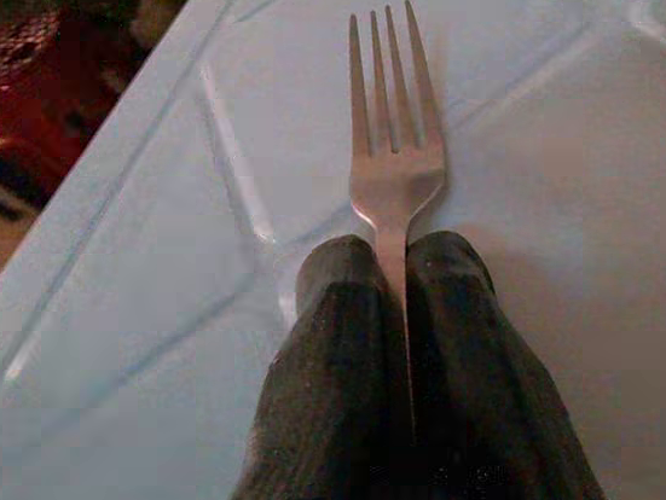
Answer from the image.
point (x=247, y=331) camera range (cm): 10.9
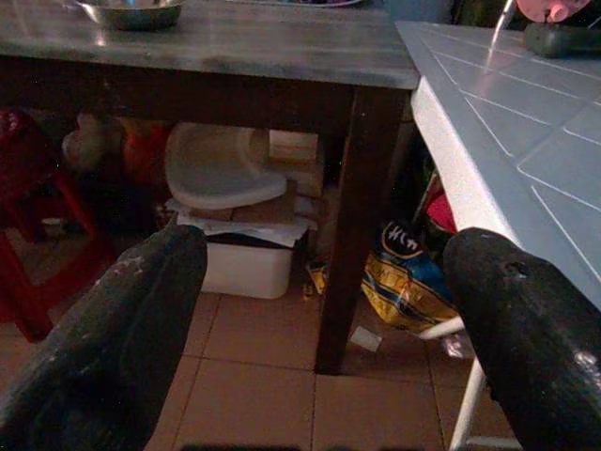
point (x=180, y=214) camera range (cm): 83.6
